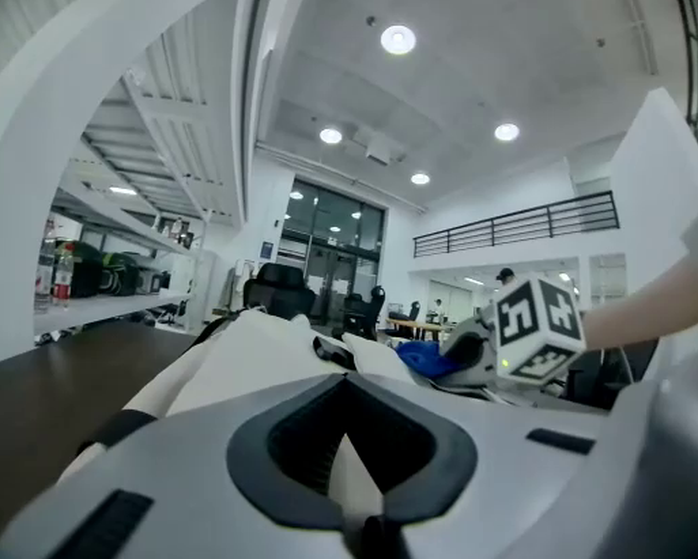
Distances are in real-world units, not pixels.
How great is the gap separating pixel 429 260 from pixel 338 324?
3.644 metres

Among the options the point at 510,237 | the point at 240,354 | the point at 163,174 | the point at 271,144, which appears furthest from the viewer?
the point at 271,144

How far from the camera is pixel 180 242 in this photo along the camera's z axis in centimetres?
165.0

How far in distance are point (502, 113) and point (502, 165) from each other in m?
1.646

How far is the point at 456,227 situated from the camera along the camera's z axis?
18.953 feet

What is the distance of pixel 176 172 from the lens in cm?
95.7

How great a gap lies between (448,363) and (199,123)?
2535 mm

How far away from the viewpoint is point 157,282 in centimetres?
120.6

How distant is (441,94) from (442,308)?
685.7cm

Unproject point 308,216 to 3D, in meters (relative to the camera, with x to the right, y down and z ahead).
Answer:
(-1.245, -1.921, 6.035)

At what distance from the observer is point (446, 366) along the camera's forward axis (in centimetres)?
25.4

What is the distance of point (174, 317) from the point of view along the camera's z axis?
135.75 inches

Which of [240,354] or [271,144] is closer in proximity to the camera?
[240,354]

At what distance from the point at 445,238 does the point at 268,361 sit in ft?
22.675

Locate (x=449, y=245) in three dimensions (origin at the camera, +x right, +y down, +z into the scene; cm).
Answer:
(312.8, -104.4, 597.9)

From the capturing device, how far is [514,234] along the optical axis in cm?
420.1

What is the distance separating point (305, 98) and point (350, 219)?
12.554 ft

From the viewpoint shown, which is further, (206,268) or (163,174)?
(206,268)

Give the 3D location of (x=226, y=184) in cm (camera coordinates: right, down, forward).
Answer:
(-180.7, -140.9, 258.2)

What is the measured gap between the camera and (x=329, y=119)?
4768 mm

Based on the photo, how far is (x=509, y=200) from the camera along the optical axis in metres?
4.409

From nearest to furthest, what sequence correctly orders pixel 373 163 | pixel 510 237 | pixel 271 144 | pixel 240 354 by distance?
pixel 240 354
pixel 510 237
pixel 271 144
pixel 373 163
